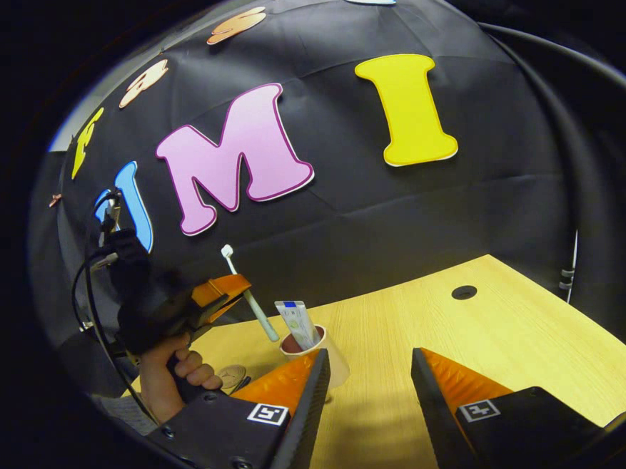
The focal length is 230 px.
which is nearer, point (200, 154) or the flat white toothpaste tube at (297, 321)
The flat white toothpaste tube at (297, 321).

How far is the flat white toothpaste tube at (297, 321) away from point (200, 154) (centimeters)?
47.7 cm.

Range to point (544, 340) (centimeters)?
15.0 cm.

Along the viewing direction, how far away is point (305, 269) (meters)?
0.560 m.

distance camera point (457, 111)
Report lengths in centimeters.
35.4 cm.

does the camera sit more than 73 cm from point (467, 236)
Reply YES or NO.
NO.

